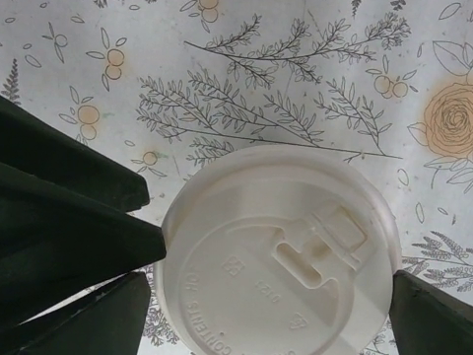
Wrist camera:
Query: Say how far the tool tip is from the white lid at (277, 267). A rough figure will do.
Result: 8 millimeters
